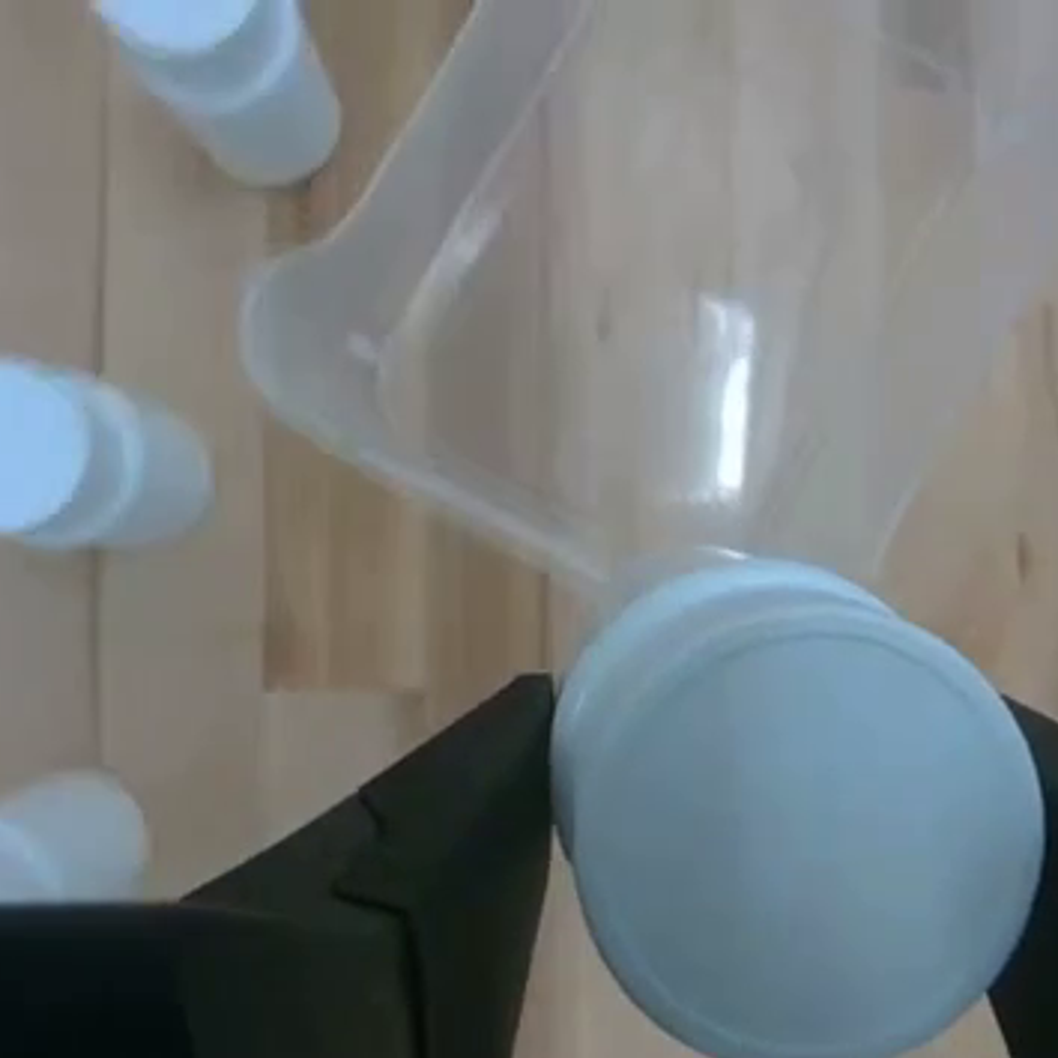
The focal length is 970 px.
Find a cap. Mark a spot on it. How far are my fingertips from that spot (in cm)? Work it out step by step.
Where the fingertips would meet: at (745, 710), depth ≈ 10.9 cm
Cap: at (802, 802), depth ≈ 7.3 cm
Ahead = object depth - fingertip depth = 7.3 - 10.9 = -3.6 cm
Right of the fingertips ≈ 0.1 cm
Down from the fingertips ≈ 0.1 cm
Total distance = √(ahead² + right² + down²) = √((-3.6)² + 0.1² + 0.1²) = 3.6 cm
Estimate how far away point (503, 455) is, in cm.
27.5
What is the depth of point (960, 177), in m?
0.289
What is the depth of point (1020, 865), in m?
0.077
